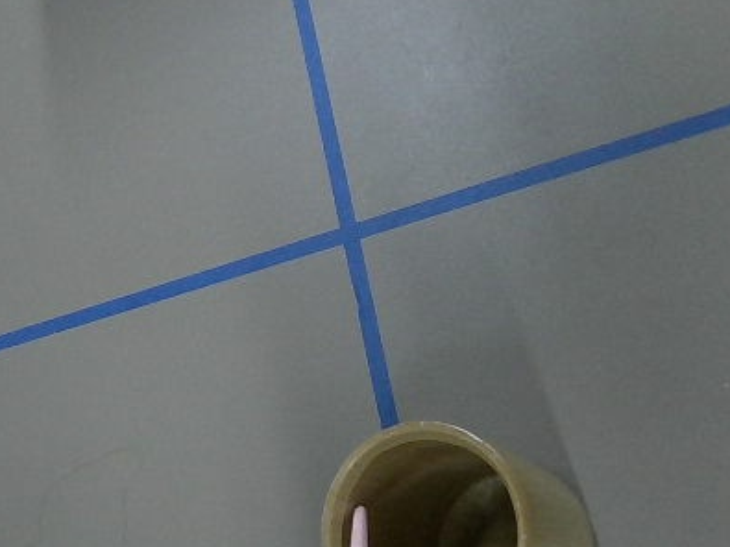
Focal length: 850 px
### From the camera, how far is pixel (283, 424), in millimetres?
It's about 478 mm away.

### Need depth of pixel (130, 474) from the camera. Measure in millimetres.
Roughly 497 mm.

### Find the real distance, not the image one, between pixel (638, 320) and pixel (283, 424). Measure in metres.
Best guess: 0.197 m.

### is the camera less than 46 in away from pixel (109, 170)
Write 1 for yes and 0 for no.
1

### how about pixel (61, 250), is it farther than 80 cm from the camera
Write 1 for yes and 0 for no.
0

